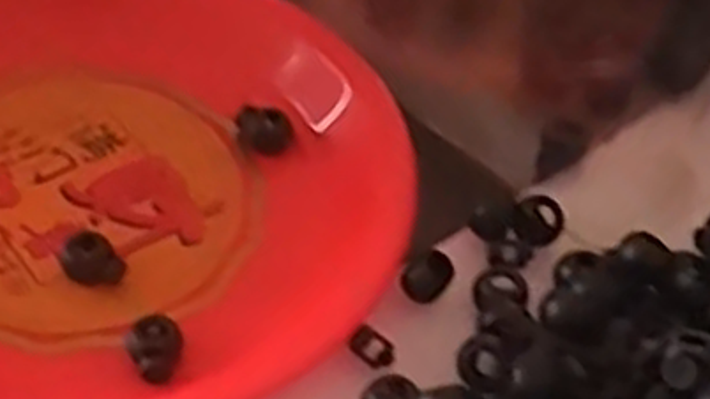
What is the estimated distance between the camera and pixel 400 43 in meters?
0.49

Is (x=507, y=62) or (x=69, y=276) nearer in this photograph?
(x=69, y=276)

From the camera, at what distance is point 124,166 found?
0.43 m

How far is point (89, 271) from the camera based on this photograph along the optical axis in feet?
1.25

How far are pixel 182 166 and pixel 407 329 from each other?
0.369 ft

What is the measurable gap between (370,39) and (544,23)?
0.234 feet

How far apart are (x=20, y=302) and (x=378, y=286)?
0.396 ft

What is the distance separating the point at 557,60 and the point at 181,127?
6.01 inches

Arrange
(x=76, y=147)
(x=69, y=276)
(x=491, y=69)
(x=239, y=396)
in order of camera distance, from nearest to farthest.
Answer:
(x=239, y=396), (x=69, y=276), (x=76, y=147), (x=491, y=69)

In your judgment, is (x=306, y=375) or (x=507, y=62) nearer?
(x=306, y=375)

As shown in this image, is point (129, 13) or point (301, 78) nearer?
point (301, 78)

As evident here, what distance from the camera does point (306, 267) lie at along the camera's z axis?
0.40 metres

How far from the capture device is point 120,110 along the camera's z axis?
44.7 centimetres

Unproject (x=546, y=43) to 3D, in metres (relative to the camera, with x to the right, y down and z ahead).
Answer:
(0.077, -0.063, 0.480)

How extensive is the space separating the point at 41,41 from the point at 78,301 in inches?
5.05

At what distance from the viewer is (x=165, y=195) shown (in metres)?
0.42

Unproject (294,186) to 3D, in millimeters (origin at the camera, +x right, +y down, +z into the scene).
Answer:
(-22, -5, 427)

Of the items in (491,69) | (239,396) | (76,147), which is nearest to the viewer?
(239,396)

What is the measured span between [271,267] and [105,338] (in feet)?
0.21

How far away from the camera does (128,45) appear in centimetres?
45.8

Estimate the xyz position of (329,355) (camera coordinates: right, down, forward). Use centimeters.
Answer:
(-0.8, 4.8, 35.5)

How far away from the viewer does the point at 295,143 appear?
17.24 inches

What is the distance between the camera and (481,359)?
363 mm
